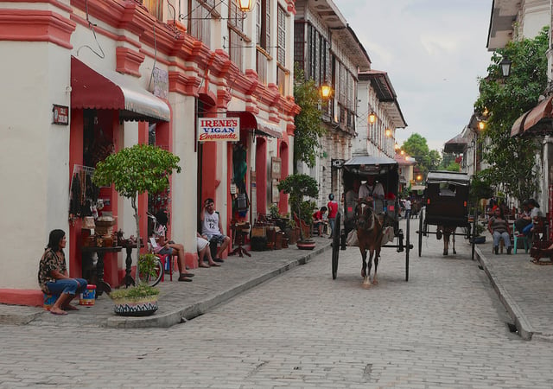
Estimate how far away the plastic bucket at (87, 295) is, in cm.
1099.2
